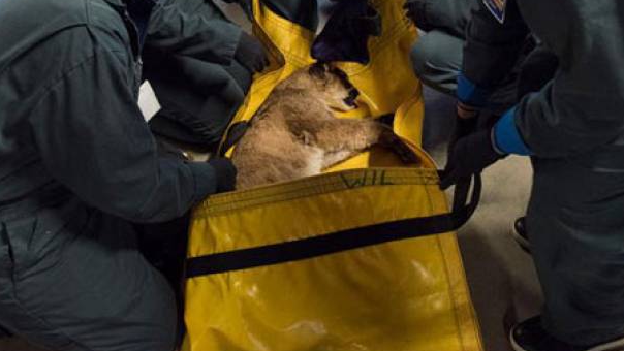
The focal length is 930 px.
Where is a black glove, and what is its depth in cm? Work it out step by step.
Location: (469, 157)
Edges: (440, 182), (492, 138)
Apparent size = sqrt((492 - 440)**2 + (182 - 138)**2) = 68 px
Physical size ~ 16.8 cm
Depth = focal length * physical size / apparent size = 930 * 16.8 / 68 = 229.8 cm
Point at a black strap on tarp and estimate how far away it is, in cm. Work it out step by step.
Location: (318, 245)
Edges: (186, 269), (455, 220)
Apparent size = sqrt((455 - 186)**2 + (269 - 220)**2) = 273 px
Physical size ~ 68.3 cm
Depth = focal length * physical size / apparent size = 930 * 68.3 / 273 = 232.7 cm
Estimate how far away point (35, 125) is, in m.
1.968
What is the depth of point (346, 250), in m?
2.332
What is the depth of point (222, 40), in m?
2.898
